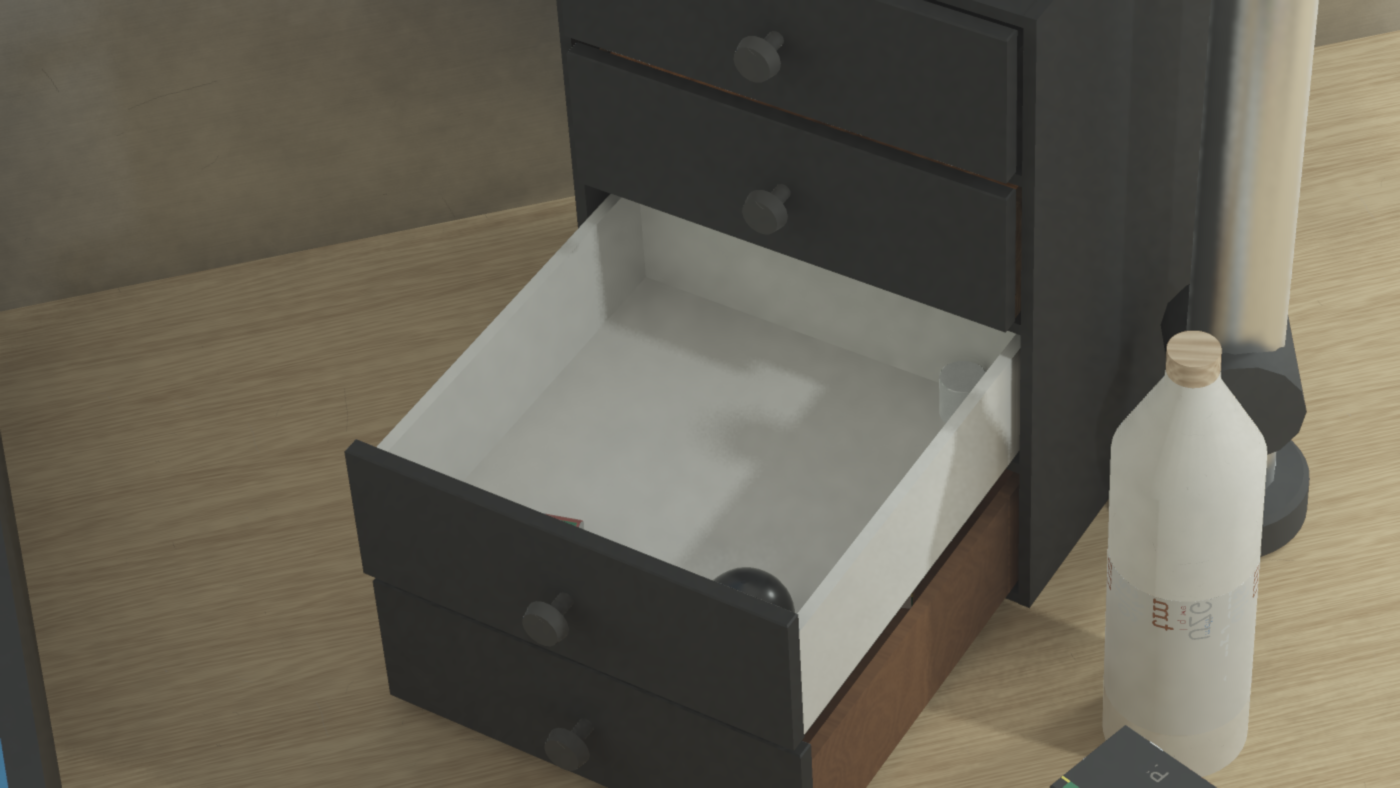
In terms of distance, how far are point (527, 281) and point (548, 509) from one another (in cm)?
37.6

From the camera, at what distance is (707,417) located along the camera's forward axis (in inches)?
93.17

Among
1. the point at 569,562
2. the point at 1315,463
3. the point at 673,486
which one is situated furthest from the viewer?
the point at 1315,463

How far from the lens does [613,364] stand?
240.6cm

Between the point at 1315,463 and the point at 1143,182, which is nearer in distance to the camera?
the point at 1143,182

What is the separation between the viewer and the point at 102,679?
7.879ft

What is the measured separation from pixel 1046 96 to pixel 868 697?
373 millimetres

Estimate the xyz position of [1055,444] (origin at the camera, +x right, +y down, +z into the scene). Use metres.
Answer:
(0.218, 0.031, 2.347)

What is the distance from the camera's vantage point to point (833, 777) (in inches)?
88.14

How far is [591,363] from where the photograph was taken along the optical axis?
2408mm

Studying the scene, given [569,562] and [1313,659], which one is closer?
[569,562]

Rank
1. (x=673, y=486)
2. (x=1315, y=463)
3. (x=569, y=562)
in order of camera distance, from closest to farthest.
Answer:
(x=569, y=562) → (x=673, y=486) → (x=1315, y=463)

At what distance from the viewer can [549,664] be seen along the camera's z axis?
7.389 feet

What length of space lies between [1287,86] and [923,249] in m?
0.230

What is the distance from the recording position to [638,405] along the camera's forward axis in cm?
237.8

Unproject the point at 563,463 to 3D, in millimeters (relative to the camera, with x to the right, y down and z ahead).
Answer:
(-84, 43, 2343)

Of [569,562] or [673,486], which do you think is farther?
[673,486]

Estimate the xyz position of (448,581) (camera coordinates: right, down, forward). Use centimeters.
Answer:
(-14.8, 11.0, 224.1)

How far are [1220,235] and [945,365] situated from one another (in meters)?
0.198

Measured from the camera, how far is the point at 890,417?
235.8 cm

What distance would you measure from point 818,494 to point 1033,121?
0.298 m

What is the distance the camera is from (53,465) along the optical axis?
100.27 inches

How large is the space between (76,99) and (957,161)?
687 mm
